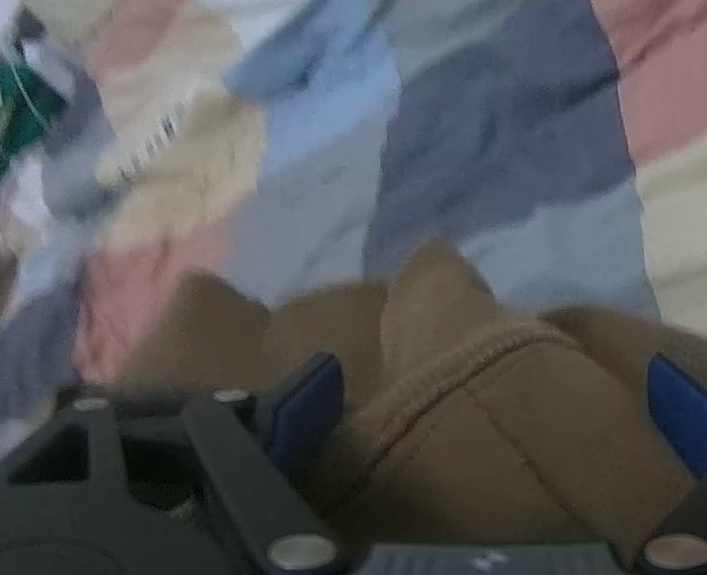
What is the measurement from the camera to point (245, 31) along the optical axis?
2.193 feet

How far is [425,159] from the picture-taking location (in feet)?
1.238

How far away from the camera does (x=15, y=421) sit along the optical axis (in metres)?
0.606

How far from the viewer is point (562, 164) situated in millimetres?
292

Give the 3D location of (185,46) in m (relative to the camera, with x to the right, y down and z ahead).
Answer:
(-0.213, -0.281, 0.726)

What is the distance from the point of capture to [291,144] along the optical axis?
1.737 ft

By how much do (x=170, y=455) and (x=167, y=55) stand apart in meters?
0.753

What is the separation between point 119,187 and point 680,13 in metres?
0.635

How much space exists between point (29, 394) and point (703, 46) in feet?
2.124

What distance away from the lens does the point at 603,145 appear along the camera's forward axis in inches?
10.93

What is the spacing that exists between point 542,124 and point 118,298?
44.8cm

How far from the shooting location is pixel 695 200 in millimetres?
227

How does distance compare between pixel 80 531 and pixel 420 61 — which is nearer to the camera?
pixel 80 531

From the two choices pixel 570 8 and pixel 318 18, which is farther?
pixel 318 18

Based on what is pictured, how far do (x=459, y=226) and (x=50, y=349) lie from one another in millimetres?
467

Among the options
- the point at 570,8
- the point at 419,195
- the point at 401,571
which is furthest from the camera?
the point at 419,195

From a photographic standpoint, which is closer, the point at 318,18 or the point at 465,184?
the point at 465,184

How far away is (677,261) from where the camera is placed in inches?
8.75

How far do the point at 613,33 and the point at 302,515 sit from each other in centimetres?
30.7

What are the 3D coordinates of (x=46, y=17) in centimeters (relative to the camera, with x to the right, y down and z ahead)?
(-65.6, -51.4, 113.1)

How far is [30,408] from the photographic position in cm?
59.7

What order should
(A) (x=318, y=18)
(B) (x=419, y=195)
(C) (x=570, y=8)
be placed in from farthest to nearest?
1. (A) (x=318, y=18)
2. (B) (x=419, y=195)
3. (C) (x=570, y=8)

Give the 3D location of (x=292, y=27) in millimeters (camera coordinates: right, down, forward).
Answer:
(-62, -227, 539)
